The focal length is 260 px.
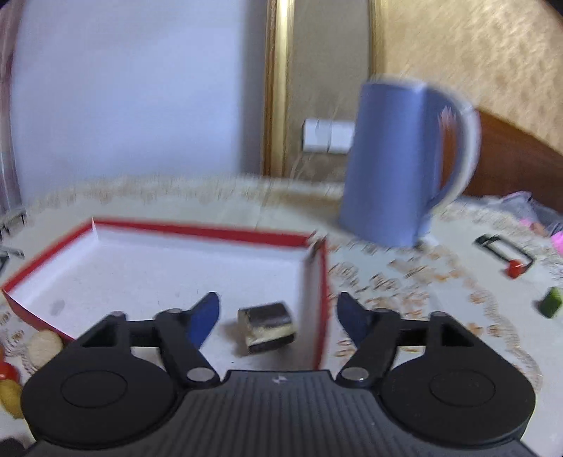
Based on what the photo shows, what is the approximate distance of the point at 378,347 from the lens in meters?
0.067

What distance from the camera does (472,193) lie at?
33.90 inches

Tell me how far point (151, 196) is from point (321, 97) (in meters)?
0.602

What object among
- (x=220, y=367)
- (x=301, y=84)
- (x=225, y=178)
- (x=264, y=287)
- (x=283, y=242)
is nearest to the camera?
(x=220, y=367)

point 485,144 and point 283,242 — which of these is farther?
point 485,144

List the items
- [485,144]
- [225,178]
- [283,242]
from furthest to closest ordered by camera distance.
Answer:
[485,144] → [225,178] → [283,242]

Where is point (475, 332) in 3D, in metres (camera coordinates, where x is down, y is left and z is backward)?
(0.095, -0.190, -0.189)

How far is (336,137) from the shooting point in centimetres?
81.4

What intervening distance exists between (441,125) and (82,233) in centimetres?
50.0

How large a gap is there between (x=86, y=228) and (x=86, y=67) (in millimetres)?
882

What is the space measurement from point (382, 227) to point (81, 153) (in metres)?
1.079

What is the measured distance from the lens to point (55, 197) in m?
0.507

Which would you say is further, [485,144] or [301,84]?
[485,144]

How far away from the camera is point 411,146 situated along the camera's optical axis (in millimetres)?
287

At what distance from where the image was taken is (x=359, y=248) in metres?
0.337

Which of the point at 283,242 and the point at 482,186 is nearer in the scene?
the point at 283,242

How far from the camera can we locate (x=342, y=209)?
1.277ft

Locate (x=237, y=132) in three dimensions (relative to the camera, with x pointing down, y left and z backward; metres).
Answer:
(-0.357, 0.144, -0.862)

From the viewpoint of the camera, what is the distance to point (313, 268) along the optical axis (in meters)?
0.266

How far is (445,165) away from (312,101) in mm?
538

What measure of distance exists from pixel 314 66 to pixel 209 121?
40.0cm

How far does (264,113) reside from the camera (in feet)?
2.513

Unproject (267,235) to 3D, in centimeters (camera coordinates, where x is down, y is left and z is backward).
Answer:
(0.1, 1.2, -28.8)
